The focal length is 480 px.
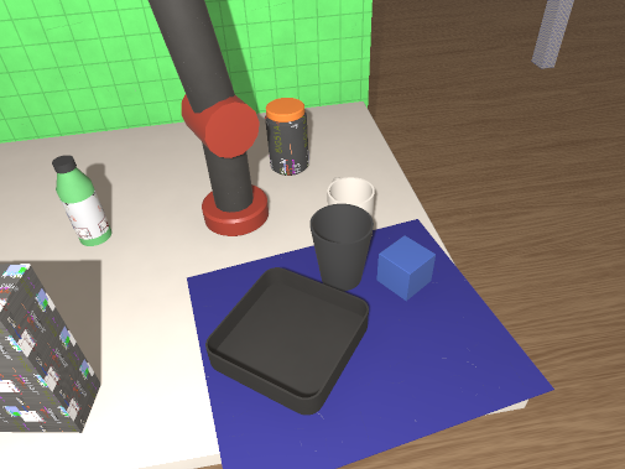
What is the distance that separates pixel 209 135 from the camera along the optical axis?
0.66 m

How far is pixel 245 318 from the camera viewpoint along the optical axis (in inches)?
25.69

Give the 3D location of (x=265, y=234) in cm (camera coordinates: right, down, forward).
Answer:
(-7.7, 0.0, 78.7)

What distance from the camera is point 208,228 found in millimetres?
797

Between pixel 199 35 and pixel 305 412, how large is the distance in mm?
465

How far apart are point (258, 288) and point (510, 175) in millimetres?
1631

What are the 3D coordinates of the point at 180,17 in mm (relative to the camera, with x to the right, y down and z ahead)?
(-156, -255, 566)

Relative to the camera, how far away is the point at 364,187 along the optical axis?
750 millimetres

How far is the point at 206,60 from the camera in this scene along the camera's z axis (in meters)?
0.61

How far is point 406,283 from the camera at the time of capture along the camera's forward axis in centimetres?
64.9

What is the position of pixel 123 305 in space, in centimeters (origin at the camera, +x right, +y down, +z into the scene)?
(-26.9, 10.0, 68.4)

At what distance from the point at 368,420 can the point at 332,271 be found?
198 millimetres

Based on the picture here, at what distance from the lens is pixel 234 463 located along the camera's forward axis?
20.14 inches

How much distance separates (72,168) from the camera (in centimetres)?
70.4

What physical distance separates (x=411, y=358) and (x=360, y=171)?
41.6 cm

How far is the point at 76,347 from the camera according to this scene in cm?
53.2
